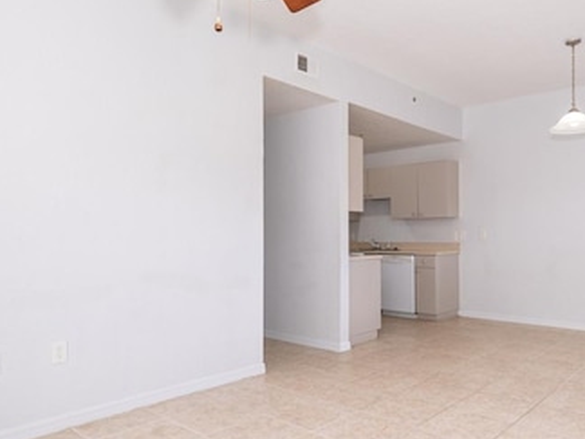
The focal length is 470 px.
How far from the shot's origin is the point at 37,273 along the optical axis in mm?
2682

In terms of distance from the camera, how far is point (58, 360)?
2.73m

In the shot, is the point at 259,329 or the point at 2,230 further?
the point at 259,329

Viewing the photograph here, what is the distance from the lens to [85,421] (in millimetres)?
2791

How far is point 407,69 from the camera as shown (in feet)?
15.3

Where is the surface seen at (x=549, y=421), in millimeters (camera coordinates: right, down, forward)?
(1473, 1155, 2447)

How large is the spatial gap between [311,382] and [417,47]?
294 centimetres

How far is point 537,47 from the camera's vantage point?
3944 mm

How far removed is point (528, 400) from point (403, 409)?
84 cm

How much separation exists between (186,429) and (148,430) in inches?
7.9

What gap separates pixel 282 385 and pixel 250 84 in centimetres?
223

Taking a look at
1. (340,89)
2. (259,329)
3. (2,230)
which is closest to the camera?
(2,230)

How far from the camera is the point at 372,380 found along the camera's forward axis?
3.36 metres

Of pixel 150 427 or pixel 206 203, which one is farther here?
pixel 206 203

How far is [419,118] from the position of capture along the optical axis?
5258 millimetres

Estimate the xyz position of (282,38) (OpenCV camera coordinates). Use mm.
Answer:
(-43, -1422, 3894)

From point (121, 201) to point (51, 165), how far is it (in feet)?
1.33

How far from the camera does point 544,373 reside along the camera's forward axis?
334cm

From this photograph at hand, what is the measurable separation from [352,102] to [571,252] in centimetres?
297

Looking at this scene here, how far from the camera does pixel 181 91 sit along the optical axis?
3299 mm

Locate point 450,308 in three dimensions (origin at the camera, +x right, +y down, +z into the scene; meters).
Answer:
(2.06, 1.15, 5.79)

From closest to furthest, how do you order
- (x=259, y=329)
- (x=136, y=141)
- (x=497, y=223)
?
(x=136, y=141), (x=259, y=329), (x=497, y=223)

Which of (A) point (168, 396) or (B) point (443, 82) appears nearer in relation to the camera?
(A) point (168, 396)
